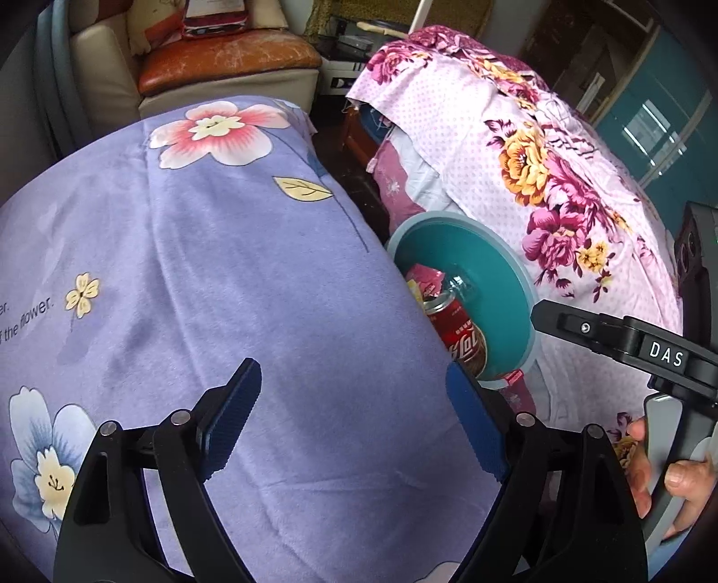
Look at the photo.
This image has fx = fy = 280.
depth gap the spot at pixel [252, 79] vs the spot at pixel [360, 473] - 51 centimeters.
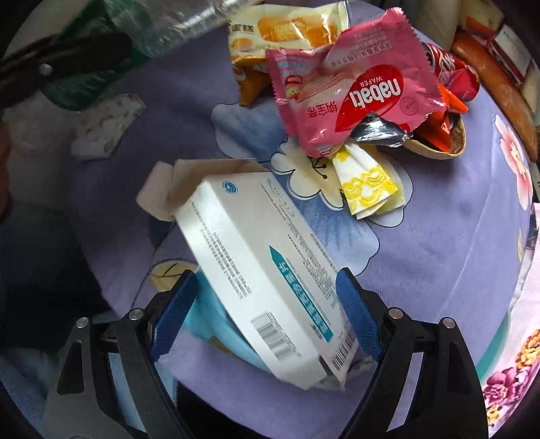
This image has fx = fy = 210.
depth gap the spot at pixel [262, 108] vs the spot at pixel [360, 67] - 6 centimeters.
